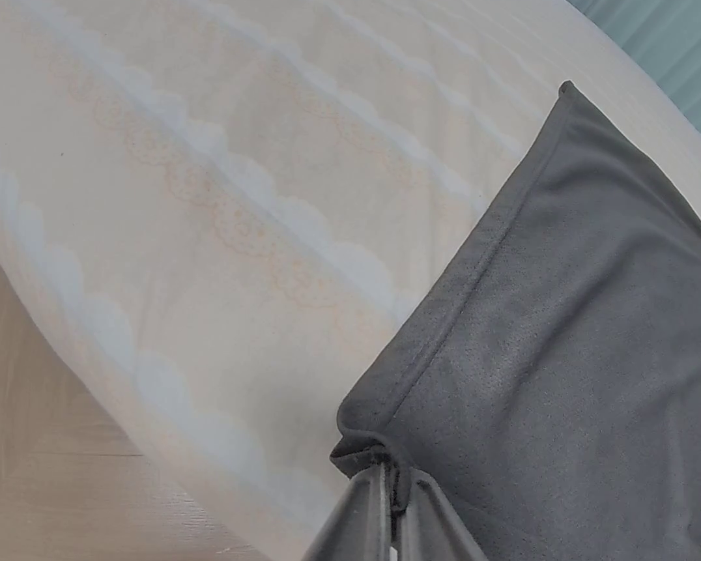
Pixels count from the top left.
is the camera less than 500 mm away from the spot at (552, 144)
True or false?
true
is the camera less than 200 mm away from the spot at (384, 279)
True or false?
true
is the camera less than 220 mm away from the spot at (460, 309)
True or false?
true
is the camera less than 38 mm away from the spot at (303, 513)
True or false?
false
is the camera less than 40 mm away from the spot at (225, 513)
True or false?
false
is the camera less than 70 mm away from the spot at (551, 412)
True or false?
false
